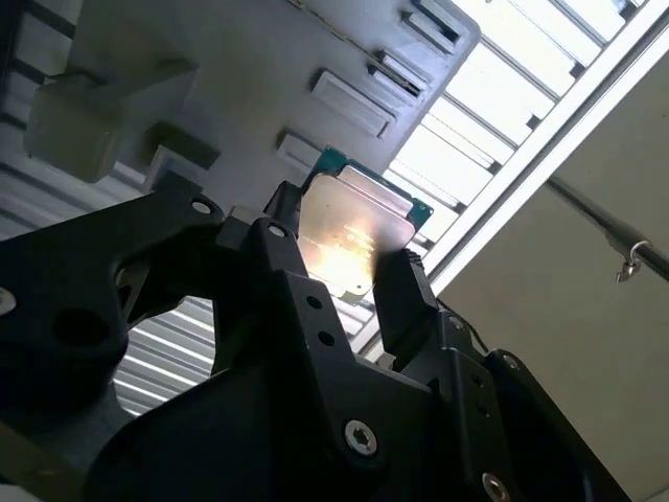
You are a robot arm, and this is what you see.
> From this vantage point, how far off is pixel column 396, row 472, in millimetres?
66 mm.
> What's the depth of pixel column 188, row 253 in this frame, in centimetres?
10 cm.
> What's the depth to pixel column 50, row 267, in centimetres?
7 cm.
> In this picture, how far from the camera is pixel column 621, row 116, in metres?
1.10 m.
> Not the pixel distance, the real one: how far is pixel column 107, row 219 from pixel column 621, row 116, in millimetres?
1350 mm.
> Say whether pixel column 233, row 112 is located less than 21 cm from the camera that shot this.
No.
